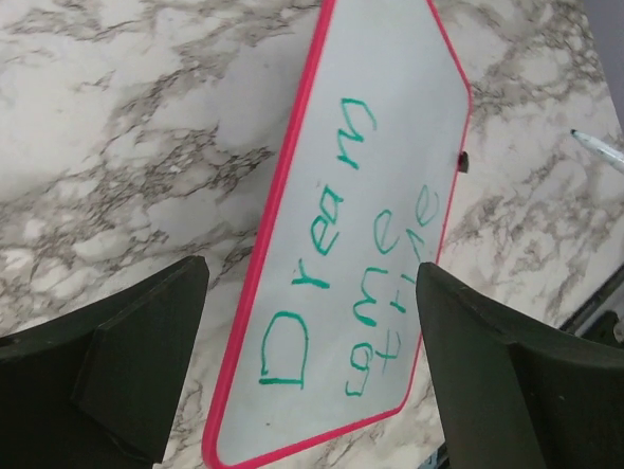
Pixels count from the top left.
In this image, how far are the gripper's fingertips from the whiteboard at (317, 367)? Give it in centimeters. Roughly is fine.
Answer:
The gap is 14 centimeters.
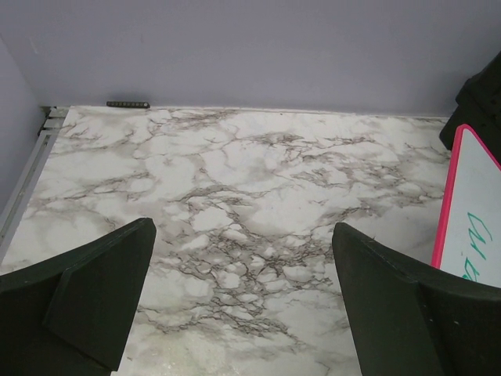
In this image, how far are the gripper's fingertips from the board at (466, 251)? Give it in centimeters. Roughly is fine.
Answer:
The gap is 26 centimeters.
